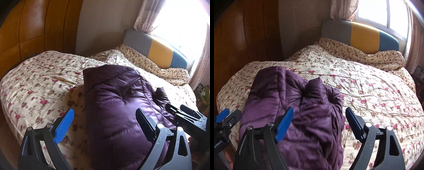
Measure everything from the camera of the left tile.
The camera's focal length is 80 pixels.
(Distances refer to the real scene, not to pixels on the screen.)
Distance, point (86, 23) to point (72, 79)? 144.3 centimeters.
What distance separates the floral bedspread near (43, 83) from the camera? 26.1 centimeters.
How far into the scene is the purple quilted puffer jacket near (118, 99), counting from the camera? 14.8 centimeters.
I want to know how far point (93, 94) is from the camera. 16.9 centimeters.
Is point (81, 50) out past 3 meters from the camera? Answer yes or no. No.
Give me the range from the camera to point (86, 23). 112.4 centimeters.
